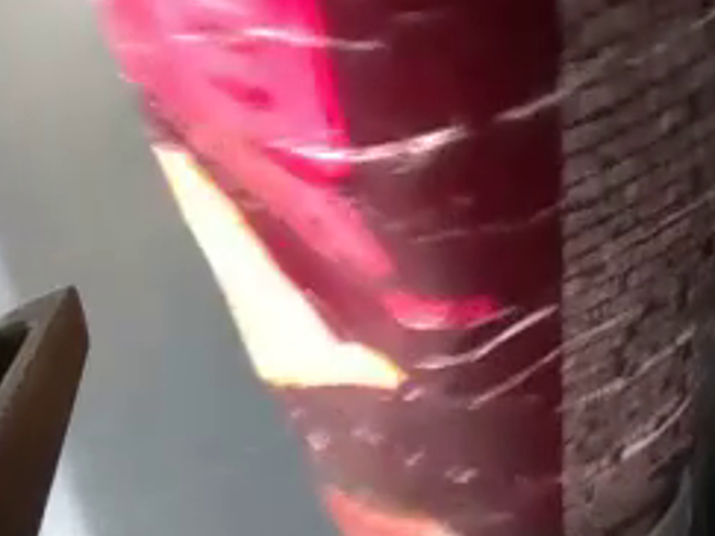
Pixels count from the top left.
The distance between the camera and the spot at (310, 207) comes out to 7.3 centimetres.
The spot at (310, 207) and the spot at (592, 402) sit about 3.7 centimetres from each other.
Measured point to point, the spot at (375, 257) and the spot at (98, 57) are 23.6 centimetres apart.
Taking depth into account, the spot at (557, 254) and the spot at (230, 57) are 2.9 centimetres apart.
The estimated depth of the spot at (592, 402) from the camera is 9.2 centimetres.
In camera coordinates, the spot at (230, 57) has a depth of 6.3 centimetres.
